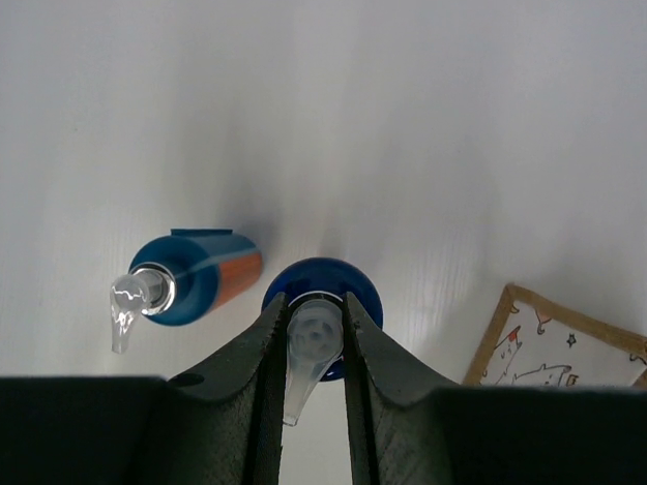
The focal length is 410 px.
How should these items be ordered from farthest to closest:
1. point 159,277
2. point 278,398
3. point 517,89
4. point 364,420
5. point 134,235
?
point 134,235 → point 517,89 → point 159,277 → point 278,398 → point 364,420

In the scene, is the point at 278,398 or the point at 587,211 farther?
the point at 587,211

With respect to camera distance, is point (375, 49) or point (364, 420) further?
point (375, 49)

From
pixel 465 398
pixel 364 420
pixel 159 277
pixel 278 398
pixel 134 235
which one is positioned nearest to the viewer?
pixel 465 398

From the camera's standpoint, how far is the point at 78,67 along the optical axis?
0.377 metres

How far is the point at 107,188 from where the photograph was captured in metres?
0.380

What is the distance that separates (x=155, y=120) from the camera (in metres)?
0.375

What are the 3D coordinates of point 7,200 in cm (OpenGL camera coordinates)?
(-30.2, 4.1, -38.6)

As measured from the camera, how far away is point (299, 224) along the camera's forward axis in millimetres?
371

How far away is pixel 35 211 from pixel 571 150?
0.498 meters

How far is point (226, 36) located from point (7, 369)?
0.382 meters

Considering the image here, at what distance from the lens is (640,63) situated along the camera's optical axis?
0.348 metres

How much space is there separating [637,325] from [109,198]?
498mm

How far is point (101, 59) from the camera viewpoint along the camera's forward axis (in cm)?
37.5

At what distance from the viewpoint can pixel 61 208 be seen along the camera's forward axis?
1.257ft

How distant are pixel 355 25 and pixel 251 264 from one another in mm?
231

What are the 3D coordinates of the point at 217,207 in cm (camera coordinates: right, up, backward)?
(-9.7, 3.2, -37.4)

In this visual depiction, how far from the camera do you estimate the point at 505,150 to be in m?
0.358

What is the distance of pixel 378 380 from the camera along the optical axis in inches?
2.94

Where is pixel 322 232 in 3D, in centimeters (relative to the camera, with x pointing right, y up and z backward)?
(-0.1, 0.9, -37.0)

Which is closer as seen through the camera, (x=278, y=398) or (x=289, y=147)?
(x=278, y=398)

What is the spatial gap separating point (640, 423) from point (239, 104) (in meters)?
0.379

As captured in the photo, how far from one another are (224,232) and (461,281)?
215 millimetres
